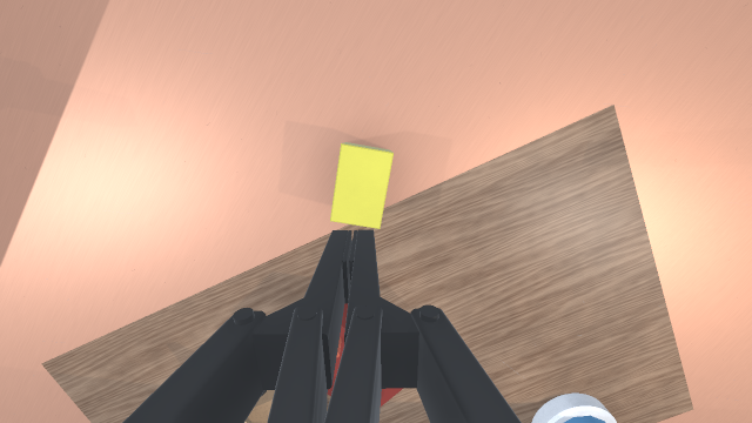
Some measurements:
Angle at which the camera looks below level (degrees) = 76
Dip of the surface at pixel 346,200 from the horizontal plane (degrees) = 0
